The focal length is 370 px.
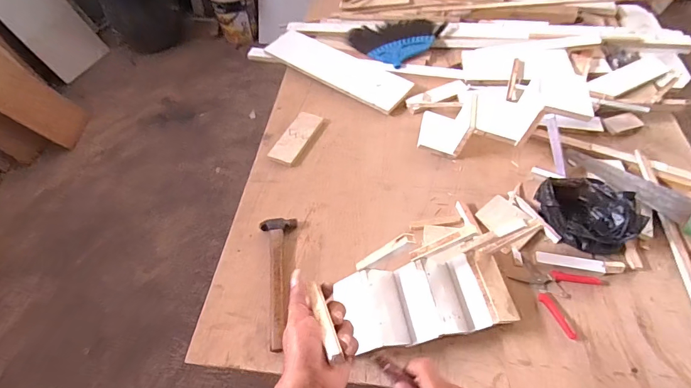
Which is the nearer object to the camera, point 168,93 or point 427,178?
point 427,178

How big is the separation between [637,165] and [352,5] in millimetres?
1066

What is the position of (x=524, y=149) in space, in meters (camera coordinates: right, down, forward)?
(0.483, -0.121, 1.002)

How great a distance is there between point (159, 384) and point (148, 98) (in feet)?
5.082

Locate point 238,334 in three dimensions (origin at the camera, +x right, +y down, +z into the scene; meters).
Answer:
(-0.219, 0.287, 0.761)

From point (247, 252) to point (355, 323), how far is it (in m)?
0.318

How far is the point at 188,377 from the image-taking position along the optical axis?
1.341m

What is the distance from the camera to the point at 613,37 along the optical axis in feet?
3.968

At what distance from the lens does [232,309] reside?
2.605 ft

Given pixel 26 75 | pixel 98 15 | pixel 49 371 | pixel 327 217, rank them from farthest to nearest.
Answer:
pixel 98 15 > pixel 26 75 > pixel 49 371 > pixel 327 217

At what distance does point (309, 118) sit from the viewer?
110.0 centimetres

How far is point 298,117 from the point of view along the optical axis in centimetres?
110.7

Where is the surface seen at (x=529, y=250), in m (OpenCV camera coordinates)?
(0.417, 0.127, 0.842)

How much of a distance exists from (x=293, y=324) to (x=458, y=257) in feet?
1.516

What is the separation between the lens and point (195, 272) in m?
1.546

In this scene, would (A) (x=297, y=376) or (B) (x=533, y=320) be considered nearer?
(A) (x=297, y=376)

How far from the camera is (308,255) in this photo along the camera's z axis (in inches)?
33.94

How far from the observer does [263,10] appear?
7.742 feet

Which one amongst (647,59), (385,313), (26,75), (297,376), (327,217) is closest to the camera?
(297,376)

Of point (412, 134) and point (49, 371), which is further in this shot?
point (49, 371)

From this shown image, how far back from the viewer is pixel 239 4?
2264 millimetres

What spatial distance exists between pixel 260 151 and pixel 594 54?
1081 mm

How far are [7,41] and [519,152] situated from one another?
246.8 cm
